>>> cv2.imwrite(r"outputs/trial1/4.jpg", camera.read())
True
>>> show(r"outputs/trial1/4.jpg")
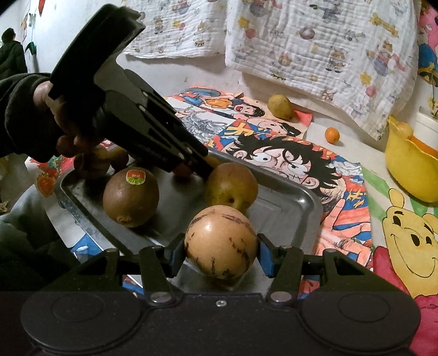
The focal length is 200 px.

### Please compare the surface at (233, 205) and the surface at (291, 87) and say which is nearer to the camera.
Between the surface at (233, 205) and the surface at (291, 87), the lens is nearest to the surface at (233, 205).

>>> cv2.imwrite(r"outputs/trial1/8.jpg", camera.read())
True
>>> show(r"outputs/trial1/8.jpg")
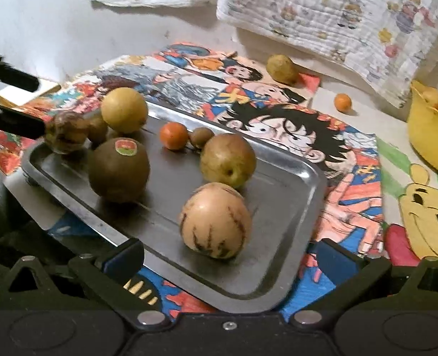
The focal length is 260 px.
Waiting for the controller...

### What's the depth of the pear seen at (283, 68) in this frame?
The pear seen at (283, 68) has a depth from the camera of 47.9 centimetres.

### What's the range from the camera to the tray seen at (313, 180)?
Looking through the camera, the tray seen at (313, 180) is about 27.3 centimetres away.

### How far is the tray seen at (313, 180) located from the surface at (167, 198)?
The tray seen at (313, 180) and the surface at (167, 198) sit about 15.2 centimetres from each other.

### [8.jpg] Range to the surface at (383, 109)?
The depth at the surface at (383, 109) is 47.3 centimetres.

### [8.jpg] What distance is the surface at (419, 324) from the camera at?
The surface at (419, 324) is at a depth of 4.0 centimetres.

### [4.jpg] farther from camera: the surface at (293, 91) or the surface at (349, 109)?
Ranking the surface at (293, 91) and the surface at (349, 109) by depth, the farther comes out as the surface at (293, 91).

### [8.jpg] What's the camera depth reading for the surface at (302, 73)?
The surface at (302, 73) lies at roughly 52.5 centimetres from the camera.

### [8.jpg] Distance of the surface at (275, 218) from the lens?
Seen from the camera, the surface at (275, 218) lies at a depth of 23.9 centimetres.

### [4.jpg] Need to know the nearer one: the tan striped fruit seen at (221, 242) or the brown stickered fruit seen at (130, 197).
Comparing the tan striped fruit seen at (221, 242) with the brown stickered fruit seen at (130, 197), the nearer to the camera is the tan striped fruit.

